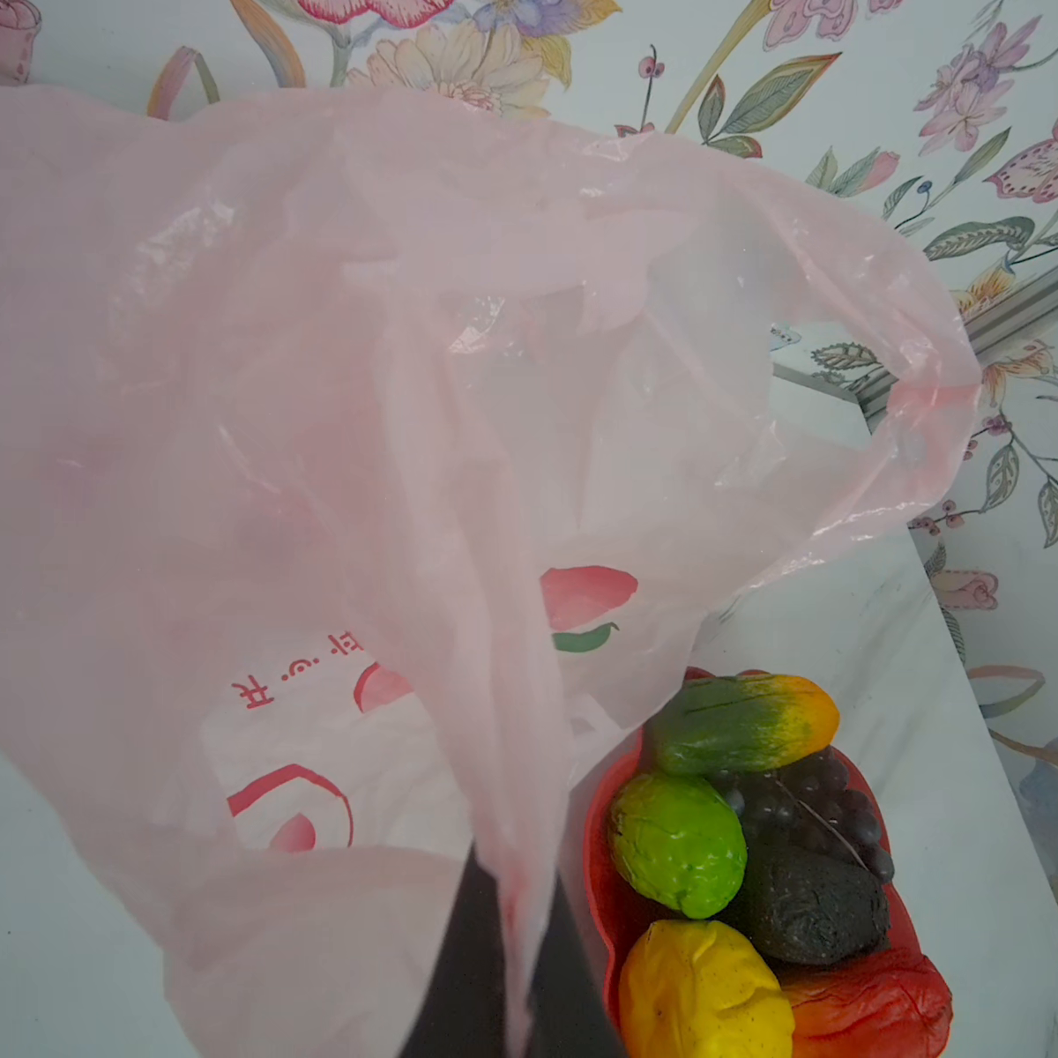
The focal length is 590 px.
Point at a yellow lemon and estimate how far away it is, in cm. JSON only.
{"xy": [704, 1004], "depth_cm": 25.9}
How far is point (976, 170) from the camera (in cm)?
53.1
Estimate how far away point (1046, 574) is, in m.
0.643
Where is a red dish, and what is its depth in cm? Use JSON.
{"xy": [622, 912], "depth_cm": 29.9}
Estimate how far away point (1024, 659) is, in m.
0.653
